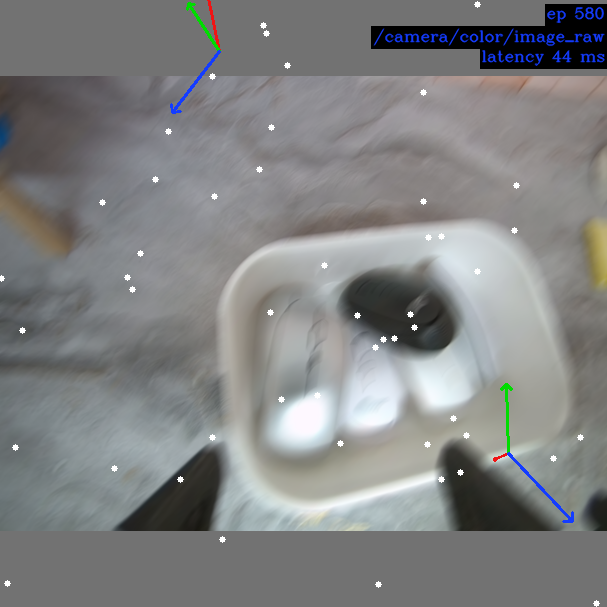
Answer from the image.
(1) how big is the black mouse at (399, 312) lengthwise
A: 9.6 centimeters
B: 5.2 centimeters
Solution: A: 9.6 centimeters
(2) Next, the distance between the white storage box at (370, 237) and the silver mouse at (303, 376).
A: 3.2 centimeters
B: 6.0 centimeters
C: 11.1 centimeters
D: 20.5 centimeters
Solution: C: 11.1 centimeters
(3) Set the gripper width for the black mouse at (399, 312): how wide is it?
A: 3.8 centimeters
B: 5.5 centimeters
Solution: B: 5.5 centimeters
